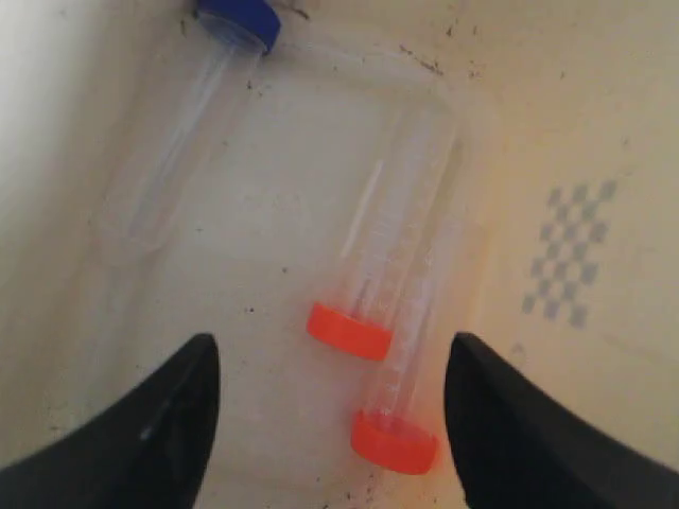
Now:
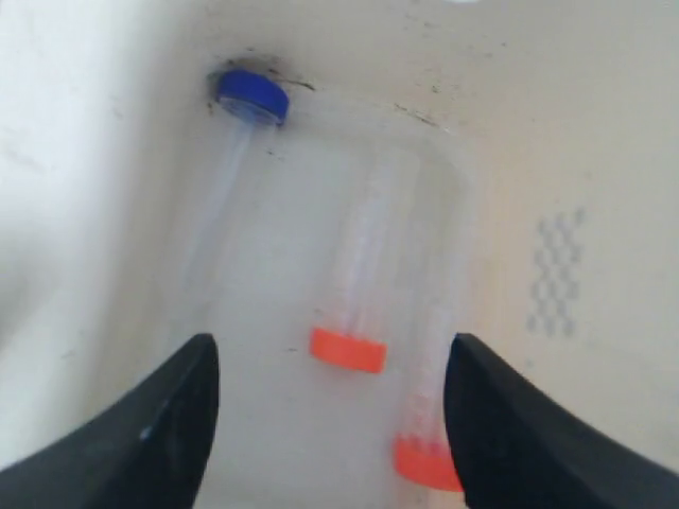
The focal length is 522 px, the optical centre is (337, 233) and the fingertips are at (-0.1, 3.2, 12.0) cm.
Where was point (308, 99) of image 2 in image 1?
[299, 28]
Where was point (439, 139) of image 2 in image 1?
[444, 89]
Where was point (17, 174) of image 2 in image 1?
out of view
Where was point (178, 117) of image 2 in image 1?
[143, 31]
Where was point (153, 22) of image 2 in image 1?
out of view
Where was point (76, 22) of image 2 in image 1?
out of view
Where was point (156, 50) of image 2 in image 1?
out of view
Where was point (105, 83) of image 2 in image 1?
out of view
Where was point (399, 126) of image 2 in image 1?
[400, 71]
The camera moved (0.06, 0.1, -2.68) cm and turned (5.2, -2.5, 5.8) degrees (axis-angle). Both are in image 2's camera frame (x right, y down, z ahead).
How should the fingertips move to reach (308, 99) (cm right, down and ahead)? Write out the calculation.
In image 1: (299, 28)
Lens distortion: small, but the point shifts too little to triangulate reliably
Depth by eye: about 24.5 cm
Right of the camera = (x - centre x) * depth / focal length = (308 - 337) * 24.5 / 522 = -1.4 cm
Down from the camera = (y - centre y) * depth / focal length = (99 - 233) * 24.5 / 522 = -6.3 cm
Offset = (right, down, depth) - fingertips = (-1.4, -6.3, 24.5) - (-0.1, 3.2, 12.0) = (-1.3, -9.5, 12.5) cm
Between the fingers? no
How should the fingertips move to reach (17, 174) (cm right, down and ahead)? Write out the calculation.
In image 1: out of view, so can't triangulate
Depth by eye: about 14.8 cm
Right of the camera = (x - centre x) * depth / focal length = (17 - 337) * 14.8 / 522 = -9.1 cm
Down from the camera = (y - centre y) * depth / focal length = (174 - 233) * 14.8 / 522 = -1.7 cm
Offset = (right, down, depth) - fingertips = (-9.1, -1.7, 14.8) - (-0.1, 3.2, 12.0) = (-9.0, -4.9, 2.8) cm
Between the fingers? no
